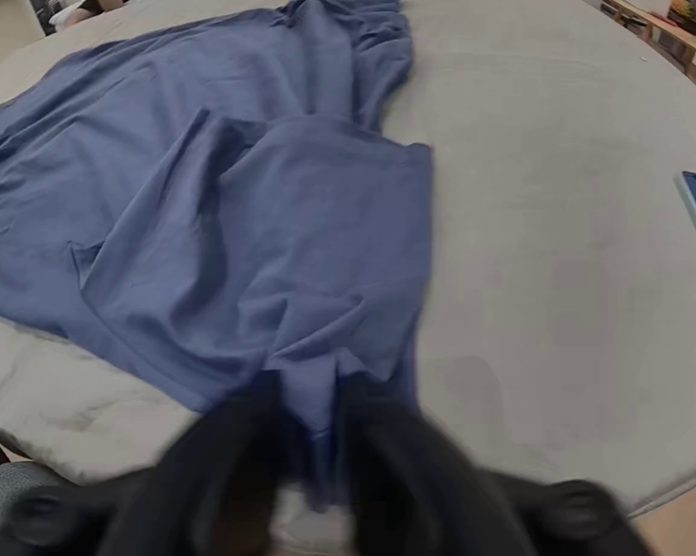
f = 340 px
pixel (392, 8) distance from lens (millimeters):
347
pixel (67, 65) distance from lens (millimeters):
373
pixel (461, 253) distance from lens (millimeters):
178
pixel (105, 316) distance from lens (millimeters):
164
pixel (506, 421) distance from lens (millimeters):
135
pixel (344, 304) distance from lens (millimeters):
137
